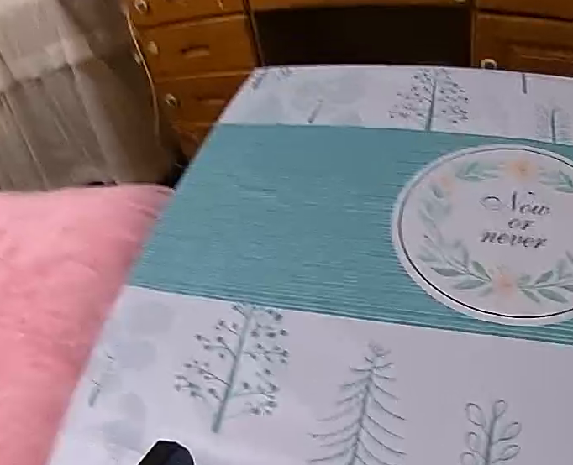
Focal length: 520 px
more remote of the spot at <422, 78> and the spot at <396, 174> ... The spot at <422, 78>
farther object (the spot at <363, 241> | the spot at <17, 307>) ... The spot at <17, 307>
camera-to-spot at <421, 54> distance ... 105.7 cm
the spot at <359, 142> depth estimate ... 51.0 cm
